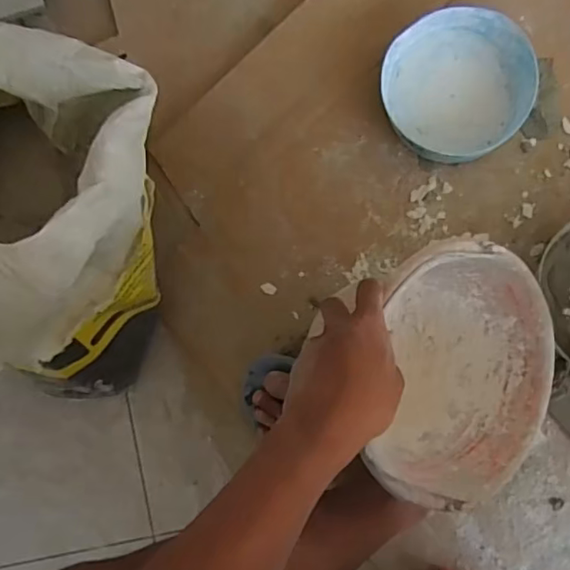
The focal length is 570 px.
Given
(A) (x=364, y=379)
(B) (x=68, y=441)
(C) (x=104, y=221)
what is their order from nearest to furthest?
(A) (x=364, y=379) < (C) (x=104, y=221) < (B) (x=68, y=441)

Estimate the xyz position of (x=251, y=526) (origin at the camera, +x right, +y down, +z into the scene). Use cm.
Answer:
(-1.5, 12.4, 28.7)

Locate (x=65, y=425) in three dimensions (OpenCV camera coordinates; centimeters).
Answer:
(-25.8, 17.5, 72.9)

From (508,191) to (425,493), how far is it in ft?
1.237

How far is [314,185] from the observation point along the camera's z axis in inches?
27.29

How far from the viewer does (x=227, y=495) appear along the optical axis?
30.8cm

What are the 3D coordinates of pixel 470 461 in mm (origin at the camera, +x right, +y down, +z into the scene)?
(187, 176, 527)

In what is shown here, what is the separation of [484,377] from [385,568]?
258 millimetres

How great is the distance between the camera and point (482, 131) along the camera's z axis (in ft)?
2.184

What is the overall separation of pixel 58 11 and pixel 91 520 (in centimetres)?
62.0

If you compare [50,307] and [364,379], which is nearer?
[364,379]

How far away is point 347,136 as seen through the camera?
0.690m

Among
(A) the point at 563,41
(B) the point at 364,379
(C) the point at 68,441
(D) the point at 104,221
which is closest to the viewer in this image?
(B) the point at 364,379

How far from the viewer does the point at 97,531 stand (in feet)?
2.328

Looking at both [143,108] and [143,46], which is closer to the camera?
[143,108]

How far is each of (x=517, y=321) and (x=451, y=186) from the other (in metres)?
0.192

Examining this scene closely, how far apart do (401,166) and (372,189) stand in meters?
0.045

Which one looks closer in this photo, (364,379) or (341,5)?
(364,379)

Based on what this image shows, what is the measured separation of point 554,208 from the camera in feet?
2.102

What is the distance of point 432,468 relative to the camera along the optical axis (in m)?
0.516

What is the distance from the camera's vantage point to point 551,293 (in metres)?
0.601

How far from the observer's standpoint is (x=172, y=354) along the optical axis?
0.715 m

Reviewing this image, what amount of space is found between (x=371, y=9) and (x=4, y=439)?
2.245 feet
